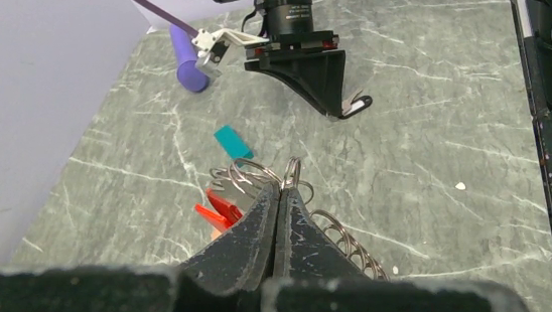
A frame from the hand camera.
[request] Who's closer to the camera, the surface at (227, 92) or the surface at (499, 118)? Answer in a sentence.
[reply] Looking at the surface at (227, 92) and the surface at (499, 118), what sits nearer the lens is the surface at (499, 118).
[request] depth check: the surface at (472, 98) vs the surface at (234, 160), which is farther
Answer in a sentence.
[reply] Of the surface at (472, 98) and the surface at (234, 160), the one farther from the camera is the surface at (234, 160).
[request] The surface at (260, 260): less than 8in from camera? True or false?
[reply] true
[request] Length of the straight line joining the surface at (234, 160) and the surface at (534, 302)? Answer in a sentence.
[reply] The segment joining the surface at (234, 160) and the surface at (534, 302) has a length of 14.8in.
[request] Determine whether the surface at (534, 302) is located at a distance greater than 30in from the camera. True or false?
[reply] false
[request] Can you tell how far the surface at (154, 173) is from the camera? Answer in a sentence.
[reply] Measured from the camera, the surface at (154, 173) is 25.3in away.
